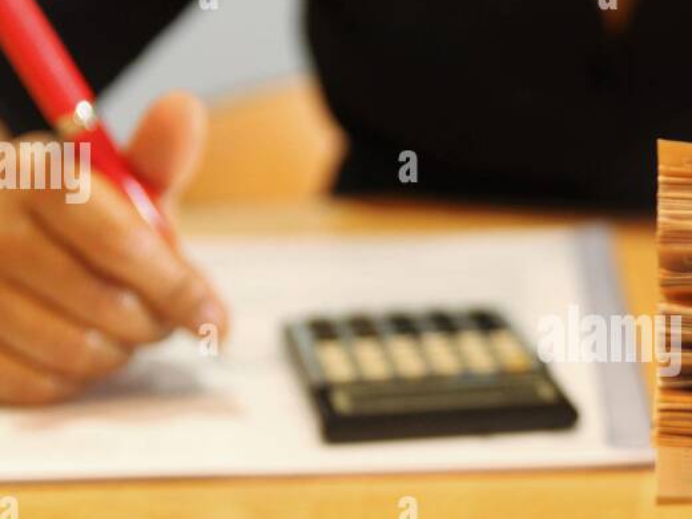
- What's the length of the vector from the document on desk located at 262,383 to the calculator located at 423,377 in centimeters? Format: JSON
- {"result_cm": 6.5}
